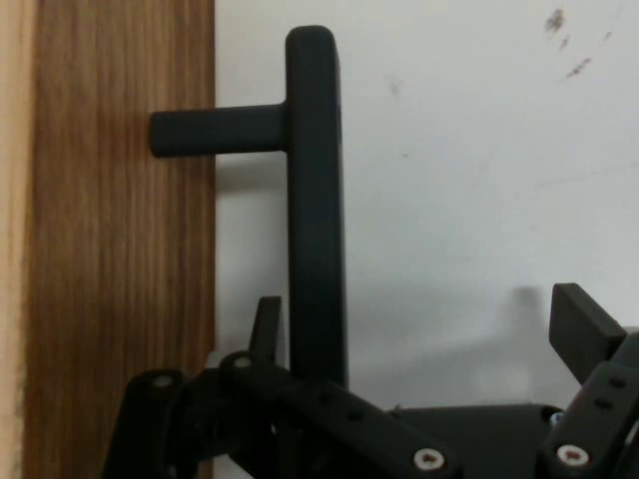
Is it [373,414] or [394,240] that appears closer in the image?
[373,414]

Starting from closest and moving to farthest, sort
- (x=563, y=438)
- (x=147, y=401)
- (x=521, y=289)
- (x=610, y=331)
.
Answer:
1. (x=563, y=438)
2. (x=147, y=401)
3. (x=610, y=331)
4. (x=521, y=289)

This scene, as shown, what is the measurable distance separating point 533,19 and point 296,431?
0.551ft

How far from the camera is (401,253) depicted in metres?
0.208

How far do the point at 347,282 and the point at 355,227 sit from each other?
20 mm

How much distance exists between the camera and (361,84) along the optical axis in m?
0.216

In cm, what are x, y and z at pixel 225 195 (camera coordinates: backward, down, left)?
(-21.4, -1.6, 3.4)

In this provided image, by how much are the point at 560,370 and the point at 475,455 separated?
109 mm

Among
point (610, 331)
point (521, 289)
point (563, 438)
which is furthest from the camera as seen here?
point (521, 289)

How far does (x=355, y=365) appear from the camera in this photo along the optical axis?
20.6 centimetres

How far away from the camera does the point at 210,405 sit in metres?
0.130

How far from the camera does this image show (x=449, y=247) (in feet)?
0.677

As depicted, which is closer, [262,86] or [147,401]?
[147,401]

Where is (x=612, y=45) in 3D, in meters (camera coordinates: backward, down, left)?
(-0.207, -0.066, -0.099)

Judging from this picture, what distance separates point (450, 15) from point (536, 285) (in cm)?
9.9

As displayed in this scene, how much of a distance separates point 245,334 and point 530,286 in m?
0.099

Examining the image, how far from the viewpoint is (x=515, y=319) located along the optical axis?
202mm

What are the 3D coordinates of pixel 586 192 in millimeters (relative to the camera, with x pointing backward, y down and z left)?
(-203, -16, -89)

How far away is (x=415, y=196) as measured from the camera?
20.9 cm

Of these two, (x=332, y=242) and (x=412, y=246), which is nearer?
(x=332, y=242)

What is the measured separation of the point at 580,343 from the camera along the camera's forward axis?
162 millimetres

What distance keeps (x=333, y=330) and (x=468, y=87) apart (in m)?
0.106

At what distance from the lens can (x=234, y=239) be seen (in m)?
0.212
